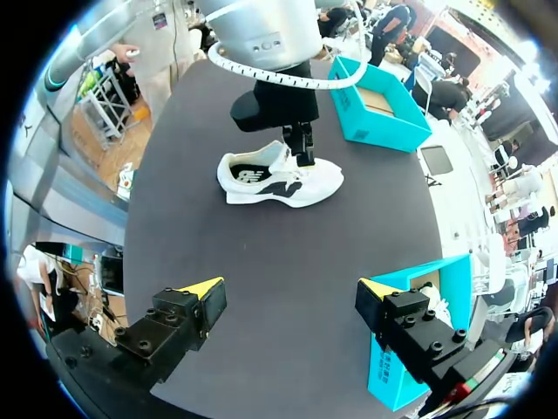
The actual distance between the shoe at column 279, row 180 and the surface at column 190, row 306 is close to 31 centimetres.
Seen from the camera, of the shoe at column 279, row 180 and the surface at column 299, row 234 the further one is the surface at column 299, row 234.
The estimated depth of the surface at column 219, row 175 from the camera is 34 centimetres.
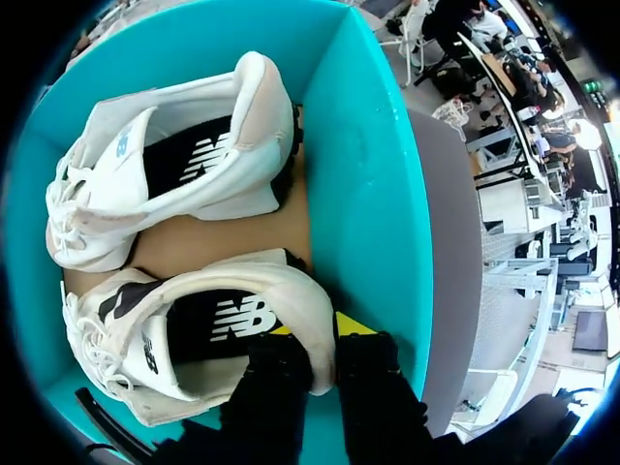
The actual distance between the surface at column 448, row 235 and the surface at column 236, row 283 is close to 29 centimetres.
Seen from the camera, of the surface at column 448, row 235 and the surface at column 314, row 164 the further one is the surface at column 448, row 235.
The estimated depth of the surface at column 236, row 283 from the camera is 9 centimetres.
